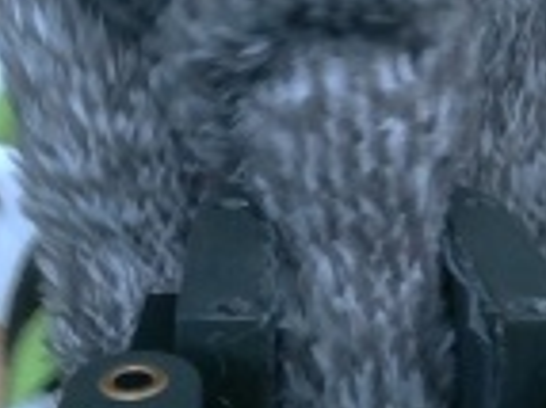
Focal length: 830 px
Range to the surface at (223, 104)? 96 mm
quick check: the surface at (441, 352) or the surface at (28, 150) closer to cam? the surface at (441, 352)
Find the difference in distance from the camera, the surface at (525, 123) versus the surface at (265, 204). 22 mm
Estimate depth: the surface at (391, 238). 88 mm
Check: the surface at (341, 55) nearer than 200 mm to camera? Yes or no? yes
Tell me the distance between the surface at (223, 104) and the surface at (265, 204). 13 mm
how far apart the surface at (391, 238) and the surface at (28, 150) 50 mm
